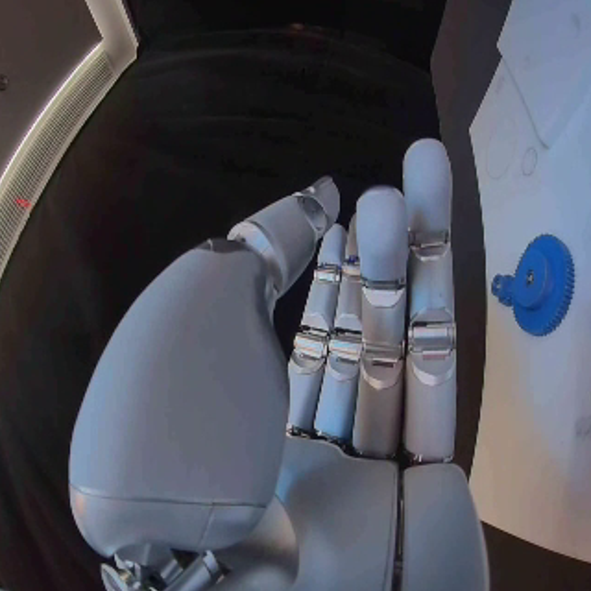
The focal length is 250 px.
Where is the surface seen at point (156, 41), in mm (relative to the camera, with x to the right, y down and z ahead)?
(-758, -1173, 1004)

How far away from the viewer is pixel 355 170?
2.227 ft

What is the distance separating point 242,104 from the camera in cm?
78.1

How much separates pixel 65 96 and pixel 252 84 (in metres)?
0.950

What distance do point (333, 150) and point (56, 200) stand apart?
113.0cm

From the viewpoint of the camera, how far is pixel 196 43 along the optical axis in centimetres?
94.6

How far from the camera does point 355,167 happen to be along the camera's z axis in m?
0.682

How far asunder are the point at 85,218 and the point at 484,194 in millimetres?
1096

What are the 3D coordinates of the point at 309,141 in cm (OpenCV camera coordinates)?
(4.9, -37.5, 71.5)

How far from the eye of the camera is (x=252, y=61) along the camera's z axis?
0.850 m

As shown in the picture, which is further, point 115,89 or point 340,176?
point 115,89

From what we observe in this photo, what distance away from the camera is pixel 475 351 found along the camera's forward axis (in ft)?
0.824

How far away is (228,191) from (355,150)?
389 mm

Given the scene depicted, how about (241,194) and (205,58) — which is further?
(205,58)

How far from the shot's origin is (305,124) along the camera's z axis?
73.4cm

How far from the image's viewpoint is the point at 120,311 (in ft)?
1.958

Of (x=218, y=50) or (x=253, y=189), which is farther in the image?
(x=218, y=50)

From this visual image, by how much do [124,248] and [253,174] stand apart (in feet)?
1.435

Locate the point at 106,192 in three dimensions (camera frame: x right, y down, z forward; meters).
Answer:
(-0.680, -0.302, 0.719)

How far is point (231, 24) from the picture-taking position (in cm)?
93.8

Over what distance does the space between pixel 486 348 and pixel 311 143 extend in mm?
654
